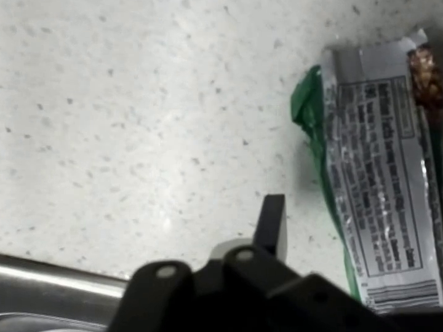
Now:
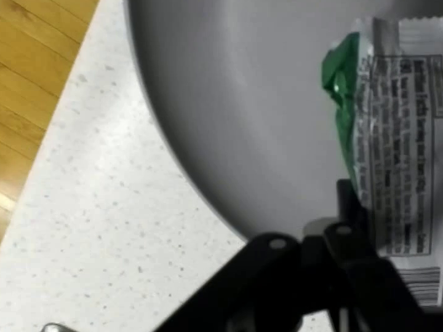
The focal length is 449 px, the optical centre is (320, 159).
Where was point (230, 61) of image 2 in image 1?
out of view
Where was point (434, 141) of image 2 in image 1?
moved
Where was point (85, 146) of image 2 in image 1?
out of view
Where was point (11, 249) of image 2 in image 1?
out of view
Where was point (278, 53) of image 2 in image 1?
out of view
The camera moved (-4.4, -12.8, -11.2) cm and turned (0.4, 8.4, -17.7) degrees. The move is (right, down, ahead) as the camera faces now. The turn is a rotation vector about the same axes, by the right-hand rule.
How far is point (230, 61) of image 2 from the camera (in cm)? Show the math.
In image 1: out of view, so can't triangulate
Depth ≈ 18.6 cm
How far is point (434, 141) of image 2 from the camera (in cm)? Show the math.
In image 1: it moved, so can't triangulate
Depth ≈ 13.1 cm
